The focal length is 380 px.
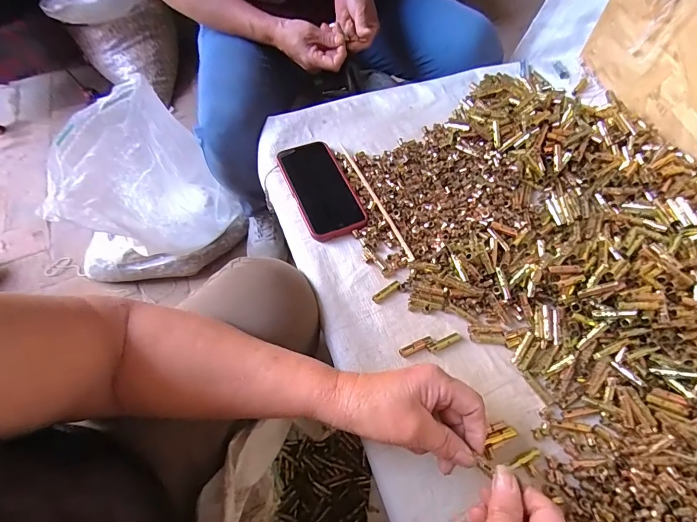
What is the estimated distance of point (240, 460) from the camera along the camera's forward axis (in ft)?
1.273

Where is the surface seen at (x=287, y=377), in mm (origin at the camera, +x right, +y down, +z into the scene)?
(-52, 98, 320)

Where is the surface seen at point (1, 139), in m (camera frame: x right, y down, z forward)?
(-0.946, -0.332, 1.034)

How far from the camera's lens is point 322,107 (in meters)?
0.602

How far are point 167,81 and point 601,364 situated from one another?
1.225 metres

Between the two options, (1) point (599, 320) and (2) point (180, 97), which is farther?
(2) point (180, 97)

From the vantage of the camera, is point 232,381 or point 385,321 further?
point 385,321

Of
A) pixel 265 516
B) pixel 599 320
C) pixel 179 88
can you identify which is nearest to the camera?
pixel 599 320

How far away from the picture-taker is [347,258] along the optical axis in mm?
481

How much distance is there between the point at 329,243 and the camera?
488 mm

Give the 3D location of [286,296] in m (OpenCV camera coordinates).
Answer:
(-0.070, 0.040, 0.429)

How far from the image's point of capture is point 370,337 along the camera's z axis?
0.431 m

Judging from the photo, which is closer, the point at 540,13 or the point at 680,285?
the point at 680,285

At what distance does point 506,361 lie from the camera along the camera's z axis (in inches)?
16.59

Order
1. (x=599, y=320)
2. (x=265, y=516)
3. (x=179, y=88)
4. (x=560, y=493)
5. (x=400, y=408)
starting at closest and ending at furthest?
(x=400, y=408), (x=560, y=493), (x=599, y=320), (x=265, y=516), (x=179, y=88)

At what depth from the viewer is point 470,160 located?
1.780 ft

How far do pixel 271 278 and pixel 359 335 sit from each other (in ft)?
0.387

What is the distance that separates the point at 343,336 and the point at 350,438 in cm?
36.9

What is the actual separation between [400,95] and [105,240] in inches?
27.57

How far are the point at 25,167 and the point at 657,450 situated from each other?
141.0 cm

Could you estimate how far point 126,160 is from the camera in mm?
601

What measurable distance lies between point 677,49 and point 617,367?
16.29 inches

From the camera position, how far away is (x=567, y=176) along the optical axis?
1.746ft
